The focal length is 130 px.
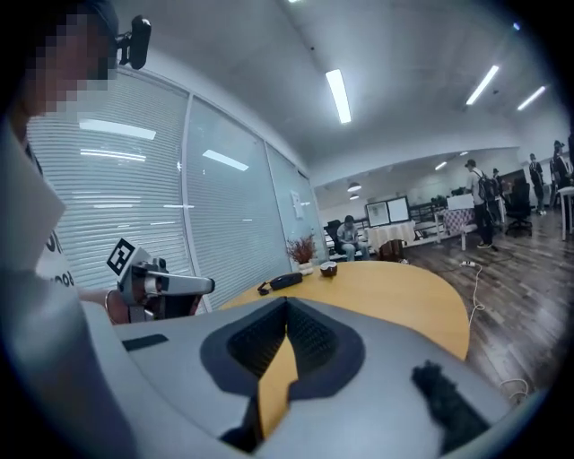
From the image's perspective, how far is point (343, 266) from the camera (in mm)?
864

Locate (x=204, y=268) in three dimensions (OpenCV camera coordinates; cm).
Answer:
(-49.2, 22.1, 69.9)

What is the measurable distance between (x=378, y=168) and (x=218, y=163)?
134.05 inches

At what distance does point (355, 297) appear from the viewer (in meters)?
0.47

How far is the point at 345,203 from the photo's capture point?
418.8 cm

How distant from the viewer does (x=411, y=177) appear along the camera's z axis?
10.567ft

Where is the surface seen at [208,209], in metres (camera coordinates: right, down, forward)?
(-0.523, -0.139, 0.804)

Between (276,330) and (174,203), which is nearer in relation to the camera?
(276,330)

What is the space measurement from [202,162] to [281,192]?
110.7 cm

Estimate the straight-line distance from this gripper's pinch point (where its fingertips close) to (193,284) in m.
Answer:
0.14

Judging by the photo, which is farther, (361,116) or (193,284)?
(361,116)

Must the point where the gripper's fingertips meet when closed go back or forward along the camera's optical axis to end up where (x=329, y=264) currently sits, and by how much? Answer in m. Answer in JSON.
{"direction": "forward", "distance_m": 0.647}

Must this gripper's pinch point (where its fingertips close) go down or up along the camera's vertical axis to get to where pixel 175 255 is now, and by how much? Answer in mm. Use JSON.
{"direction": "down", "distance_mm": 79}

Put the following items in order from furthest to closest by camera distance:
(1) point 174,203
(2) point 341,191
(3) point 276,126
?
(2) point 341,191
(3) point 276,126
(1) point 174,203

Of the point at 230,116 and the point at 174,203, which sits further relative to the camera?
the point at 230,116

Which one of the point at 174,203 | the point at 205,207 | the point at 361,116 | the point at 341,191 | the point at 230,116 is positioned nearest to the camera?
the point at 174,203

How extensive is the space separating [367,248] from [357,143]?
8.524 ft

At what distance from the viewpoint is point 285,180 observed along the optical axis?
2.00 meters

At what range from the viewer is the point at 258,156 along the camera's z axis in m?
1.47

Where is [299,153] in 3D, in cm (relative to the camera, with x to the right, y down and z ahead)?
(24.8, -183.4, 297.3)

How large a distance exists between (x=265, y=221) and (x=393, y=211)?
2.27 m

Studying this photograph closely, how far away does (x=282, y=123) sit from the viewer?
2156 millimetres

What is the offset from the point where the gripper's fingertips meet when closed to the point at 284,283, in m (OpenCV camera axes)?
(-0.015, 0.244, 0.620)

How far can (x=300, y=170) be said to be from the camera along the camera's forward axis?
2810 mm

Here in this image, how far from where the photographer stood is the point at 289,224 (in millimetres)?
1805

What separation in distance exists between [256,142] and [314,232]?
1975 millimetres

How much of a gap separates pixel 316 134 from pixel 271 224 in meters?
2.65
